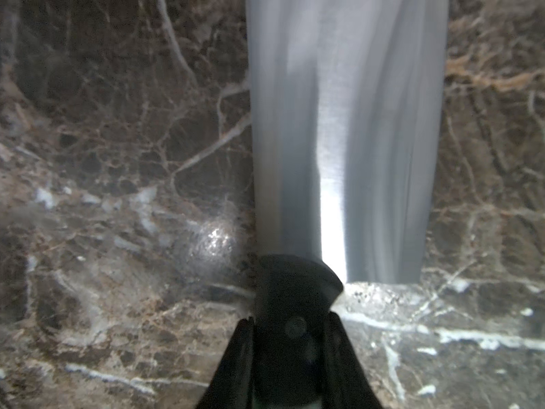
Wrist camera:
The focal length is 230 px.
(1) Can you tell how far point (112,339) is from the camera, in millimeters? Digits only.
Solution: 118
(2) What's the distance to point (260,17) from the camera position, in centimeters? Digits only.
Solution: 7.7
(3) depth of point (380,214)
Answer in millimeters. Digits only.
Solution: 92
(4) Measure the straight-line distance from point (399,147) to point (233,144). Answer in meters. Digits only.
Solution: 0.064
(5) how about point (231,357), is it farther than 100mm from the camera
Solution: no
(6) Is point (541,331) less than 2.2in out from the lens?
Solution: no
